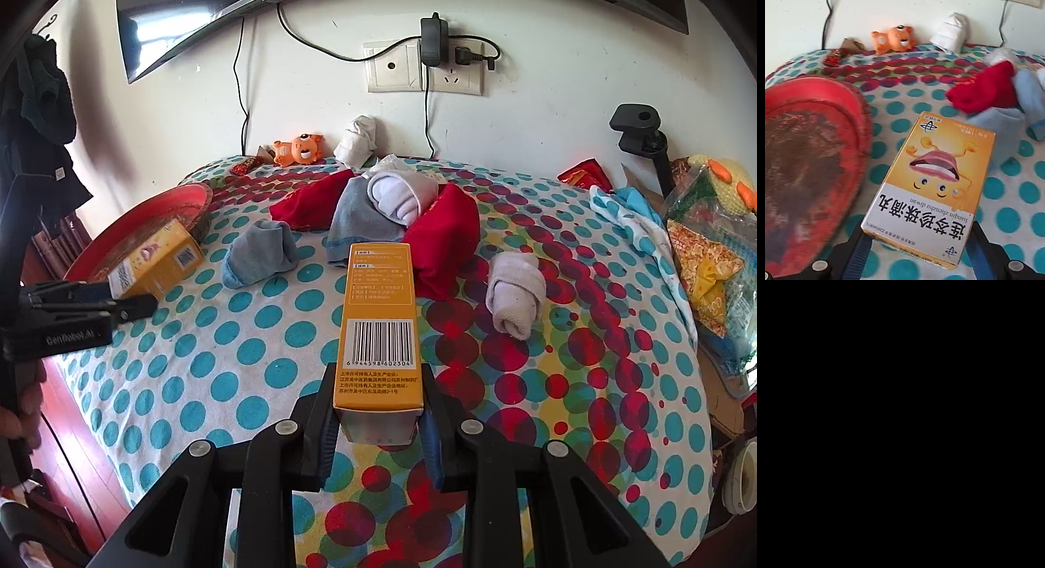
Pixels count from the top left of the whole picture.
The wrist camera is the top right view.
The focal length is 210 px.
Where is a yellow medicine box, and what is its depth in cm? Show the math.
Position in the image: (930, 185)
Edges: (889, 168), (978, 204)
Size in the image = √((978 - 889)² + (204 - 168)²) = 96 px
True size ≈ 5.1 cm
Distance from the camera = focal length · true size / size in the image = 210 · 5.1 / 96 = 11.2 cm
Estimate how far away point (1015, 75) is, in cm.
23.6
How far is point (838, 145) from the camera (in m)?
0.232
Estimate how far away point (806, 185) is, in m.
0.201
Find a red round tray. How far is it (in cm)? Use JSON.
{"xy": [852, 96], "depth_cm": 23.0}
